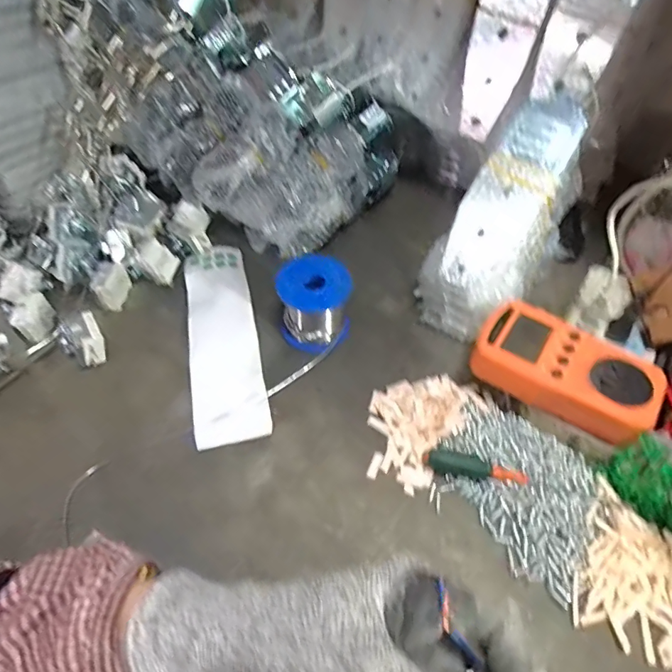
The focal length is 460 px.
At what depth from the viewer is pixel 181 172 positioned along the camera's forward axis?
459 mm

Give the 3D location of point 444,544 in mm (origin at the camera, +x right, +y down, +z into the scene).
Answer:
(76, 147, 327)

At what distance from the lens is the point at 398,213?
0.555 metres

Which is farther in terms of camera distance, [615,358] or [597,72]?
[597,72]

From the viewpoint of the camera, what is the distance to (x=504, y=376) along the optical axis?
0.351 metres

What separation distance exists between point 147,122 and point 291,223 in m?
0.170

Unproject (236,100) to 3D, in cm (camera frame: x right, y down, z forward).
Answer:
(-9.8, -23.2, 45.7)

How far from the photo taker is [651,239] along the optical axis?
0.428 m

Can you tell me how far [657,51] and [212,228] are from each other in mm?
487

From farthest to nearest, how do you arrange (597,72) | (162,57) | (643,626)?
(162,57), (597,72), (643,626)

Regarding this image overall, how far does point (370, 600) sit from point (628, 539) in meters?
0.231

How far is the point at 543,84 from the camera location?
0.400 m

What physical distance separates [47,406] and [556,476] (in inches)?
16.47

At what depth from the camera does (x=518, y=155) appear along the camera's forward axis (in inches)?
15.22

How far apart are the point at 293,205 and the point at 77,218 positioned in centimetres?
20.6

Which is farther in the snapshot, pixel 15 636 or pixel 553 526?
pixel 553 526

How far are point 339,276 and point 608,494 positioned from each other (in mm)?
265

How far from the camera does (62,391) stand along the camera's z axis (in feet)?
1.321

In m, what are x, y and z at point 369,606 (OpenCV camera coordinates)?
(0.013, 0.109, 0.186)

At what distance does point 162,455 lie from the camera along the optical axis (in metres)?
0.366

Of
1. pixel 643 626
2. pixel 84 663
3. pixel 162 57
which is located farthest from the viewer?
pixel 162 57

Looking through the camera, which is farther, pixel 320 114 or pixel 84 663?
pixel 320 114

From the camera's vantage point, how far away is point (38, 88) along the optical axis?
423 mm
